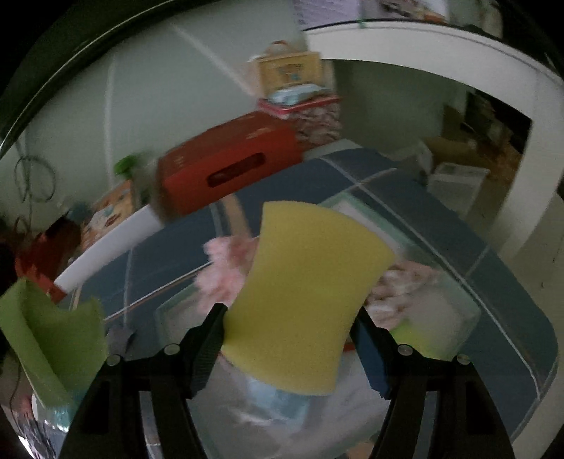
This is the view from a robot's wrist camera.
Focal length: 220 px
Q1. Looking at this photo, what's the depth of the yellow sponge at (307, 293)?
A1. 10.1 cm

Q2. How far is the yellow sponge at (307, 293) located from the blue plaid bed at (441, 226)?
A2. 26.2 cm

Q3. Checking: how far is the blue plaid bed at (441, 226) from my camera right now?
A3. 24.9 cm

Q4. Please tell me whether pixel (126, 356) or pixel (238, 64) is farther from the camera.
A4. Pixel (238, 64)

